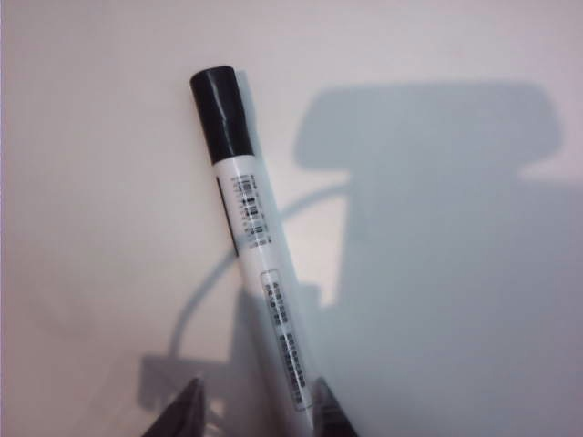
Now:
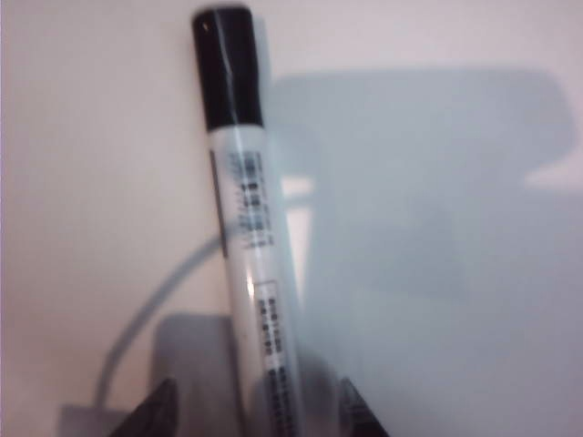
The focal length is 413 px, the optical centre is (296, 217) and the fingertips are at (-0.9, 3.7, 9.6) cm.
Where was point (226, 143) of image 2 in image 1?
[227, 171]
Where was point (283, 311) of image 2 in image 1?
[286, 292]
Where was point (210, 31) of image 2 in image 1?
[206, 87]
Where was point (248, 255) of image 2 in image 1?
[254, 251]
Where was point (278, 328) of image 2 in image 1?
[282, 304]
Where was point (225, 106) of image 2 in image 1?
[223, 143]
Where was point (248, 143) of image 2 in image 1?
[243, 169]
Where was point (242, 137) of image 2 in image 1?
[238, 164]
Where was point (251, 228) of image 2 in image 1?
[253, 231]
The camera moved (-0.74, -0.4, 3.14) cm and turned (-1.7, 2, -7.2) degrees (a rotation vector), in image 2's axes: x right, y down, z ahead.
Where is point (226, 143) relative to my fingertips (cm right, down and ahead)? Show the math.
Match in image 1: (227, 171)
Lens distortion: small
With the camera's turn undone = (227, 171) rotated by (1.7, -2, 7.2) degrees = (219, 149)
Shift in x = 219 − 226 = -7 px, too small to triangulate
Depth ≈ 9.9 cm
Right of the camera = (x − centre x) × depth / focal length = (226 − 296) × 9.9 / 413 = -1.7 cm
Down from the camera = (y − centre y) × depth / focal length = (143 − 217) × 9.9 / 413 = -1.8 cm
From the fingertips = (right, down, depth) − fingertips = (-1.7, -1.8, 9.9) − (-0.9, 3.7, 9.6) = (-0.8, -5.5, 0.3) cm
Between the fingers? no
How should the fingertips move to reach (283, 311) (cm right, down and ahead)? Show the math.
Match in image 1: (286, 292)
Lens distortion: small
With the camera's turn undone = (286, 292) rotated by (1.7, -2, 7.2) degrees = (263, 277)
Shift in y = 277 − 311 = -34 px
Pixels from centre = 277 − 217 = 60 px
Depth = (focal length × move down − pixels from centre × move ahead) / shift = (413 × (-0.4) − 60 × 3.14) / (-34) = (-165.2 − 188.4) / (-34) = -353.6 / (-34) = 10.4 cm
Right of the camera = (x − centre x) × depth / focal length = (283 − 296) × 10.4 / 413 = -0.3 cm
Down from the camera = (y − centre y) × depth / focal length = (311 − 217) × 10.4 / 413 = 2.4 cm
From the fingertips = (right, down, depth) − fingertips = (-0.3, 2.4, 10.4) − (-0.9, 3.7, 9.6) = (0.6, -1.3, 0.8) cm
Between the fingers? maybe
